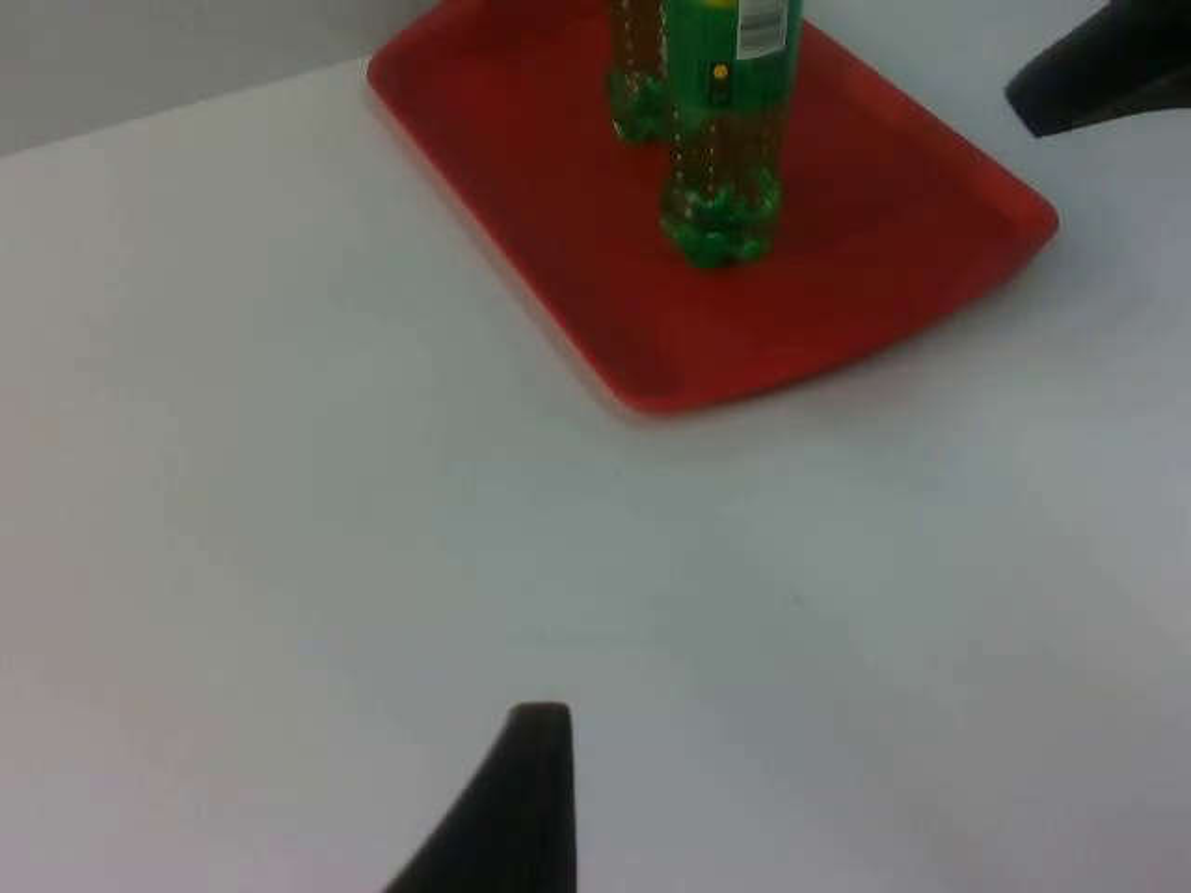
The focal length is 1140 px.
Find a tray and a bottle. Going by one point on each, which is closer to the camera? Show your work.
Tray: at (903, 224), depth ≈ 60.2 cm
Bottle: at (730, 47), depth ≈ 48.6 cm
Comparison: 48.6 < 60.2
Closer: bottle
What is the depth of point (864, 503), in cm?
49.1
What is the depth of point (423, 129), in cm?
66.3
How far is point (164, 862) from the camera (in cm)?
40.2
